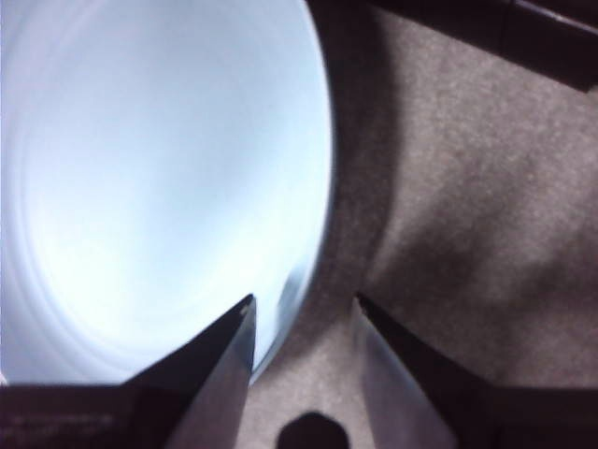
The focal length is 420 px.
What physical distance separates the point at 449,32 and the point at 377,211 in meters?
0.055

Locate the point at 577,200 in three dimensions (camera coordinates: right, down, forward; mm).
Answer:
(69, -6, 108)

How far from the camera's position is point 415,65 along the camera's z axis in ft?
0.421

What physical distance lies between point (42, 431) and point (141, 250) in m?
0.117

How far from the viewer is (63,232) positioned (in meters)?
0.189

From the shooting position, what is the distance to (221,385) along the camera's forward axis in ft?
0.301

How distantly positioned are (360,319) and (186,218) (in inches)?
2.97

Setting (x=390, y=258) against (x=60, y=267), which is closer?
(x=390, y=258)

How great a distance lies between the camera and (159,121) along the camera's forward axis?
0.532 feet

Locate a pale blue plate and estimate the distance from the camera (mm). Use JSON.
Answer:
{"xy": [160, 169], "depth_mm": 161}

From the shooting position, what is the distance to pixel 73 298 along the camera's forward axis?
0.600 ft

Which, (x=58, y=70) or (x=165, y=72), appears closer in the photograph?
(x=165, y=72)

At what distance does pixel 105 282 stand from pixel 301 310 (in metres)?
0.087

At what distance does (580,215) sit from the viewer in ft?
0.354

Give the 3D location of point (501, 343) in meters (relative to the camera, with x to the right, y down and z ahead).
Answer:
(0.053, 0.033, 0.116)

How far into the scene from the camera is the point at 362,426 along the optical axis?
0.441ft

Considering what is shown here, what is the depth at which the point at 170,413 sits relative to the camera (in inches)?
2.59

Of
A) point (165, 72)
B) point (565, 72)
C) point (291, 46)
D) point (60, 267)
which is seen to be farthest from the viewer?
point (60, 267)
